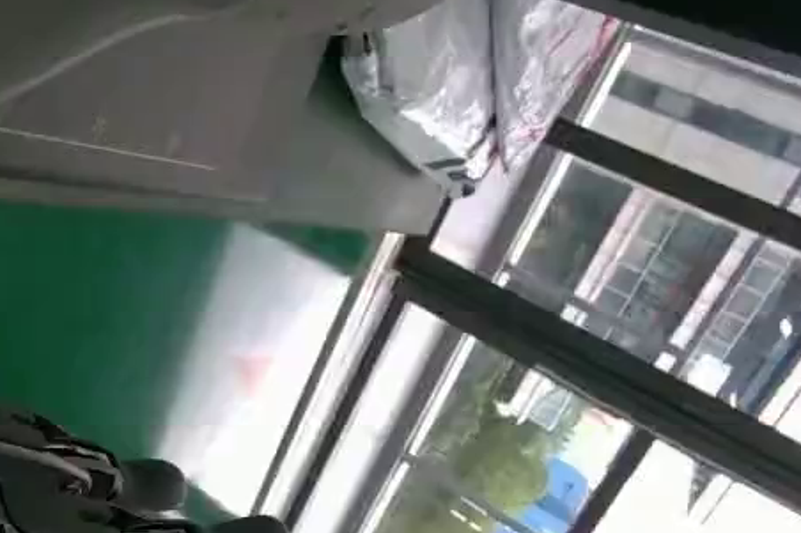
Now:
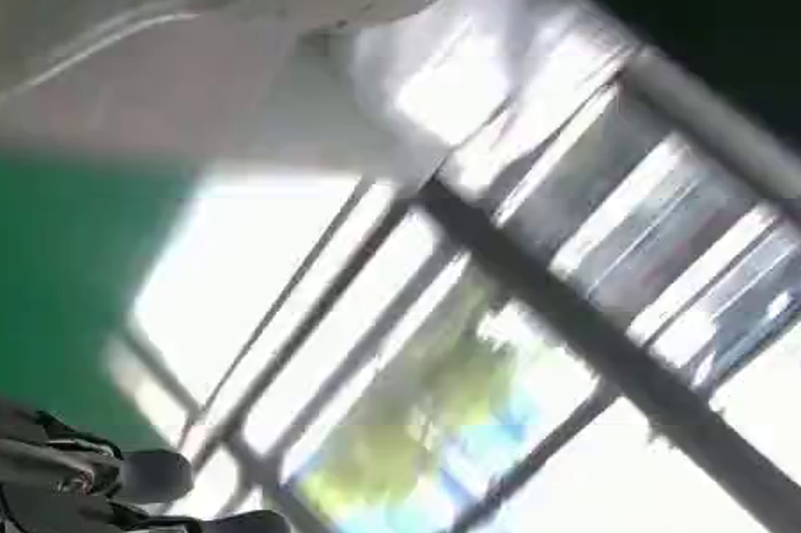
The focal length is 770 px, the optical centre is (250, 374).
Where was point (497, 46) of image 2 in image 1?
[472, 73]
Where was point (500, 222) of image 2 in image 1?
[493, 300]
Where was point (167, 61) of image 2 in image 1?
[214, 103]
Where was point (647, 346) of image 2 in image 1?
[669, 390]
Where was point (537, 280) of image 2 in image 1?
[544, 347]
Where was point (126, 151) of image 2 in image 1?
[188, 189]
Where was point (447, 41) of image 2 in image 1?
[434, 73]
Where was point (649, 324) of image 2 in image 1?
[667, 368]
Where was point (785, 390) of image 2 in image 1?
out of view
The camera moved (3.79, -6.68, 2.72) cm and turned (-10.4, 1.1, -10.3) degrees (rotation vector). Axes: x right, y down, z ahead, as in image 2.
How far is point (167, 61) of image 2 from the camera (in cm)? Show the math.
Match in image 1: (214, 103)
Lens distortion: small
Corrected for the turn = (214, 103) rotated by (10.4, -1.1, 10.3) degrees = (262, -70)
Disparity in y = -70 - 61 = -131 px
Pixels from centre = -70 - 374 = -444 px
Depth = (focal length * move down - pixels from centre * move ahead) / disparity = (770 * (-6.68) - (-444) * 2.72) / (-131) = (-5143.6 - (-1207.68)) / (-131) = -3935.92 / (-131) = 30.0 cm
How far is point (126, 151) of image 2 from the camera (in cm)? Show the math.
Match in image 1: (188, 189)
Lens distortion: small
Corrected for the turn = (188, 189) rotated by (10.4, -1.1, 10.3) degrees = (218, 23)
Disparity in y = 23 - 151 = -128 px
Pixels from centre = 23 - 374 = -351 px
Depth = (focal length * move down - pixels from centre * move ahead) / disparity = (770 * (-6.68) - (-351) * 2.72) / (-128) = (-5143.6 - (-954.72)) / (-128) = -4188.88 / (-128) = 32.7 cm
